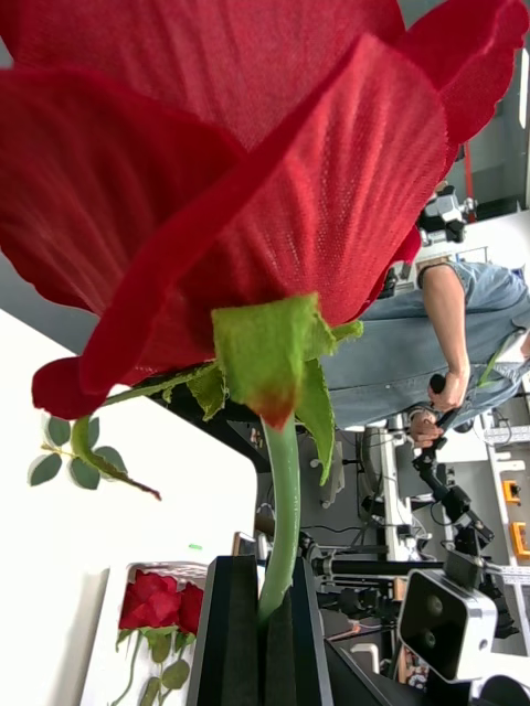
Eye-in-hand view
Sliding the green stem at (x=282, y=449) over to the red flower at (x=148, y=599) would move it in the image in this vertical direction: down.
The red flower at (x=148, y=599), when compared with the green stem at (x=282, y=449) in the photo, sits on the left.
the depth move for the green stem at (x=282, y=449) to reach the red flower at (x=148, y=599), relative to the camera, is farther
